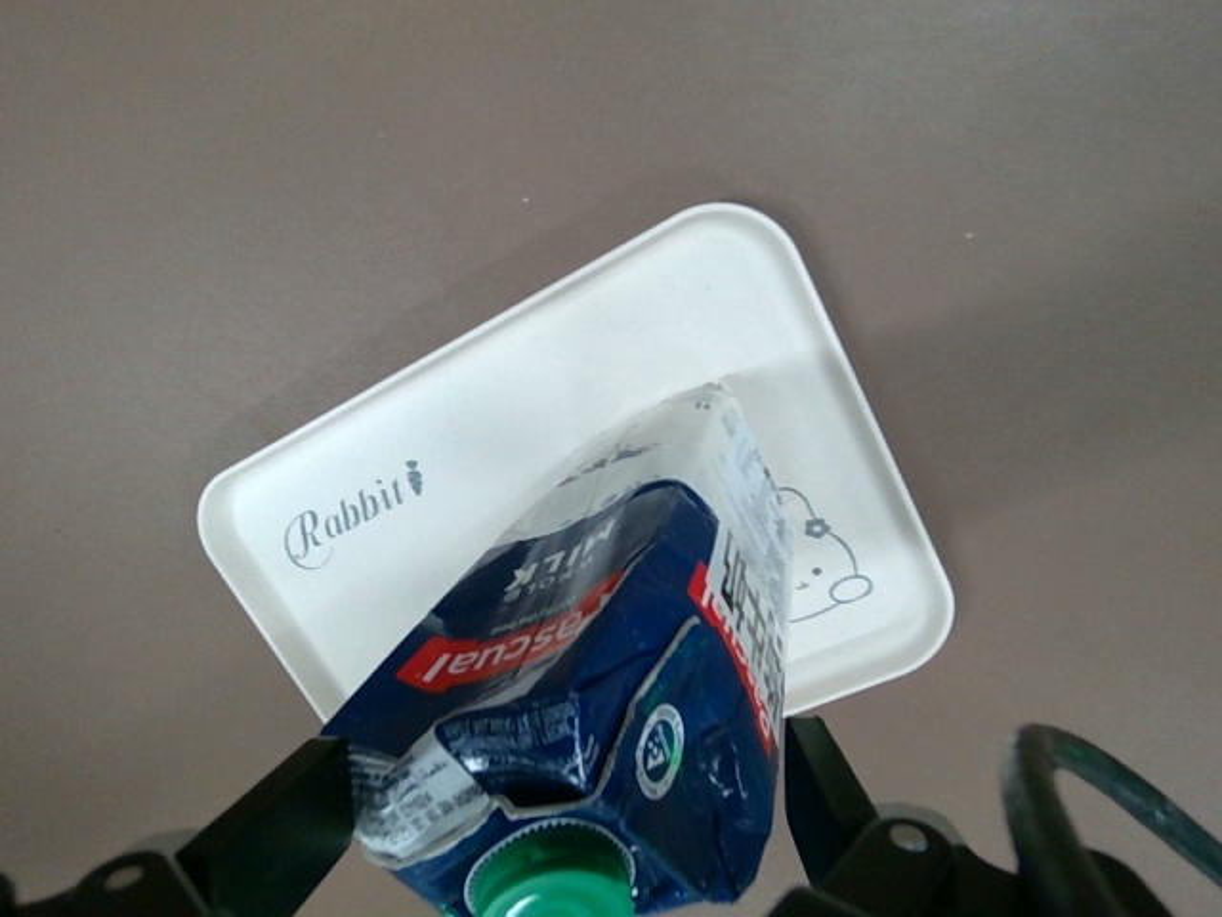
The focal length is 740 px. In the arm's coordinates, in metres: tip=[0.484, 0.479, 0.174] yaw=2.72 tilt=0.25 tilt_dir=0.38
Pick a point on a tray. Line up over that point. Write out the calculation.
Tray: pixel (575, 383)
Where the gripper would land: (567, 730)
Error right in the picture: about -0.034 m
Error up in the picture: about 0.046 m
Picture right, in the arm's axes = (cos(yaw), sin(yaw)) = (cos(2.72), sin(2.72)) = (-0.912, 0.409)
Picture up, in the arm's axes = (-sin(yaw), cos(yaw)) = (-0.409, -0.912)
Move = error right * picture right + error up * picture up = -0.034 * (-0.912, 0.409) + 0.046 * (-0.409, -0.912) = (0.012, -0.056) m
Target = tip + move = (0.484, 0.479) + (0.012, -0.056) = (0.496, 0.423) m
Length of the move = sqrt(0.012^2 + (-0.056)^2) = 0.057 m
Lined up to begin with (within 0.02 m)? 0.057 >= 0.02, so no
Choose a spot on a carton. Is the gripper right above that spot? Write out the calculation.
Carton: pixel (611, 709)
Where the gripper would land: (567, 730)
Error right in the picture: about 0.015 m
Error up in the picture: about 0.025 m
Picture right, in the arm's axes = (cos(yaw), sin(yaw)) = (cos(2.72), sin(2.72)) = (-0.912, 0.409)
Picture up, in the arm's axes = (-sin(yaw), cos(yaw)) = (-0.409, -0.912)
Move = error right * picture right + error up * picture up = 0.015 * (-0.912, 0.409) + 0.025 * (-0.409, -0.912) = (-0.024, -0.017) m
Target = tip + move = (0.484, 0.479) + (-0.024, -0.017) = (0.460, 0.462) m
Length of the move = sqrt((-0.024)^2 + (-0.017)^2) = 0.029 m
Lined up (within 0.02 m)? 0.029 >= 0.02, so no
